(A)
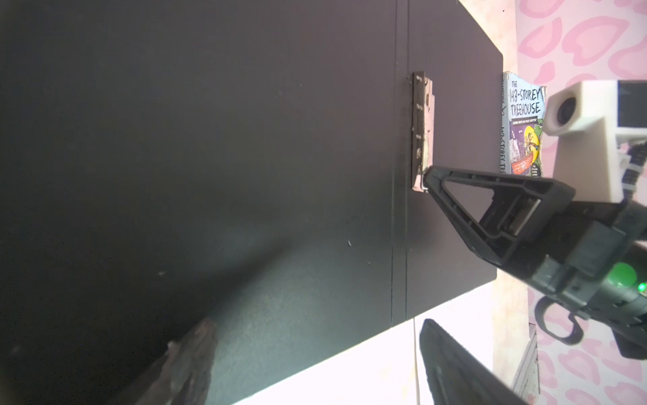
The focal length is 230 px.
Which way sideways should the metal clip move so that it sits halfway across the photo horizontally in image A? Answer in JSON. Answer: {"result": "left"}
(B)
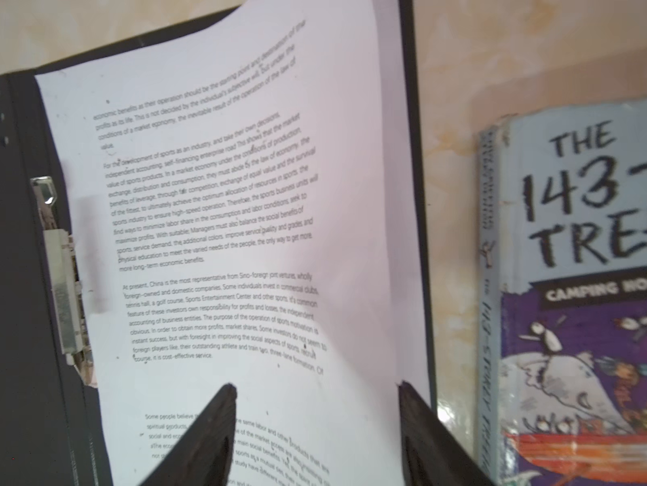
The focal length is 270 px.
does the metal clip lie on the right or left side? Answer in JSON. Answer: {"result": "left"}
